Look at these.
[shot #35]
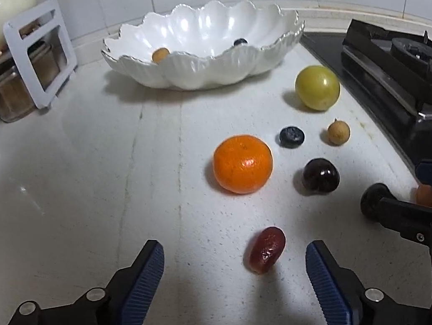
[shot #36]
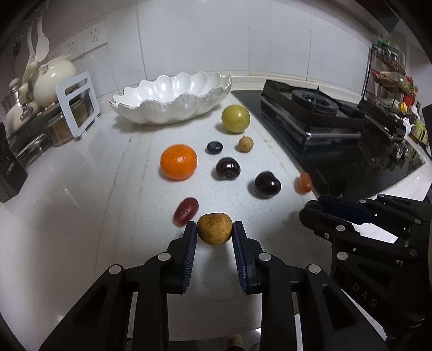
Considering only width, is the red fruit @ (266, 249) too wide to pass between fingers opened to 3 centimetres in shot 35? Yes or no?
No
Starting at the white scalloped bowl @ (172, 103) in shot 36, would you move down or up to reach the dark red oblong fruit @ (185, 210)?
down
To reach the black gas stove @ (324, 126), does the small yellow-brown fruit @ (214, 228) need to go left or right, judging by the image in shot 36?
right
